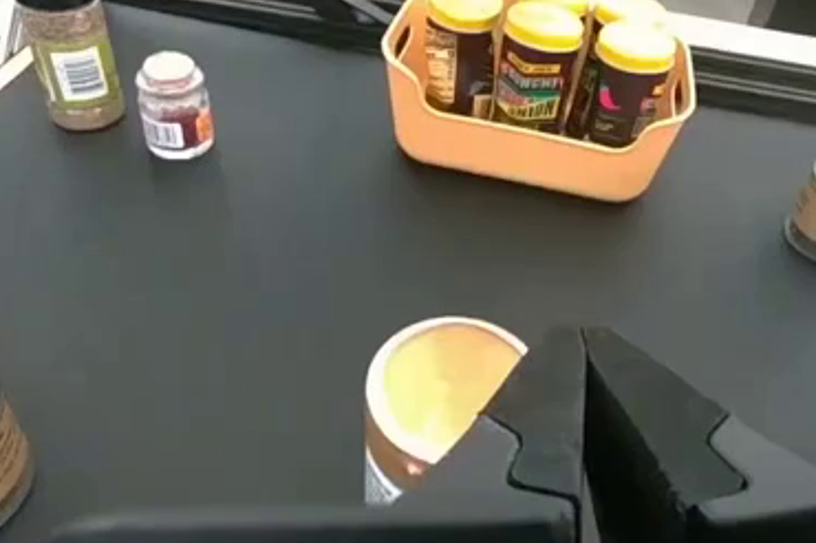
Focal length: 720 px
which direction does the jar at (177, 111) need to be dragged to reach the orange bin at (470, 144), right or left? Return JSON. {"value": "right"}
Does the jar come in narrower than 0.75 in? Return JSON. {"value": false}
